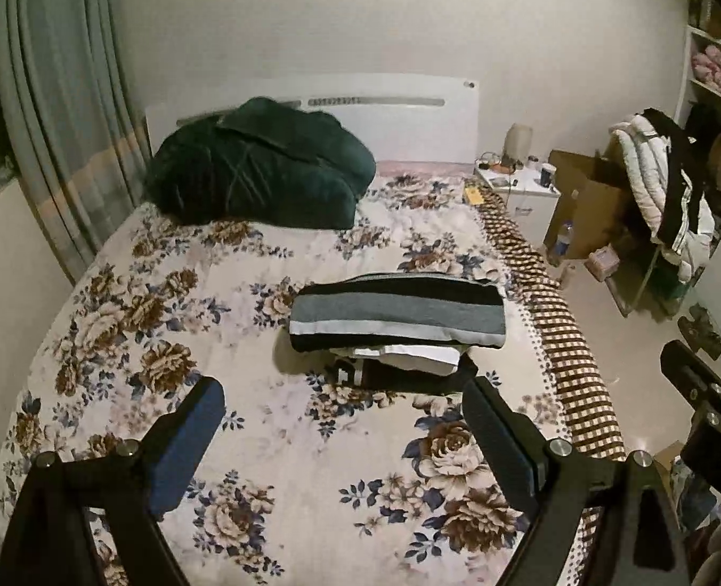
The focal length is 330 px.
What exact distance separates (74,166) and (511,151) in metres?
2.185

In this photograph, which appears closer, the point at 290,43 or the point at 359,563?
the point at 359,563

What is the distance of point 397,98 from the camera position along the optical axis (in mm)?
1368

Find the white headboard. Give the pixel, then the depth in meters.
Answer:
(393, 112), 1.405 meters

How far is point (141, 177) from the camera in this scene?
1407 mm

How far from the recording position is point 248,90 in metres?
1.291

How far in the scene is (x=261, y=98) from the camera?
1.221m

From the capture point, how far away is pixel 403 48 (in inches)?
48.24

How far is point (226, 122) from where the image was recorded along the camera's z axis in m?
1.058

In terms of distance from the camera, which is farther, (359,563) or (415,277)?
(415,277)

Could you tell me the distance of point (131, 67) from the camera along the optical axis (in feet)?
3.543

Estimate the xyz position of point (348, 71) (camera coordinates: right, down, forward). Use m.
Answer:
(-0.040, -1.052, 1.298)

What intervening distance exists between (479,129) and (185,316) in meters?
1.643

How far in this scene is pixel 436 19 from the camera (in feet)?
3.657

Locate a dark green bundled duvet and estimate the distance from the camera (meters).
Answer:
[259, 168], 1.055 meters

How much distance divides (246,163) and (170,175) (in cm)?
32.5

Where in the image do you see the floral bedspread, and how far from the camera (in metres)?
(179, 310), 0.826 metres

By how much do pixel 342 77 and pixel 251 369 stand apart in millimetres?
1331

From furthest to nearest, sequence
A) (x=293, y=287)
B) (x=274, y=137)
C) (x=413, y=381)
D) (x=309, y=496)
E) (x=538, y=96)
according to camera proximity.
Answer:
1. (x=538, y=96)
2. (x=274, y=137)
3. (x=293, y=287)
4. (x=413, y=381)
5. (x=309, y=496)

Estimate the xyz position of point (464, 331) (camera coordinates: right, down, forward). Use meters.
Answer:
(0.201, 0.075, 0.608)
